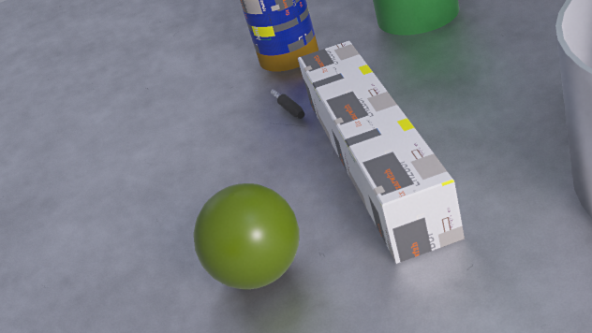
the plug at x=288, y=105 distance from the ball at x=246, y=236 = 19.2 cm
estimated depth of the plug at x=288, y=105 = 57.5 cm
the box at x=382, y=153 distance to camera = 43.7 cm
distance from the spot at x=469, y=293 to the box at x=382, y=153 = 9.1 cm
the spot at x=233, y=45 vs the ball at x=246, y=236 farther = the spot at x=233, y=45
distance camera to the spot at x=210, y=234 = 40.8 cm
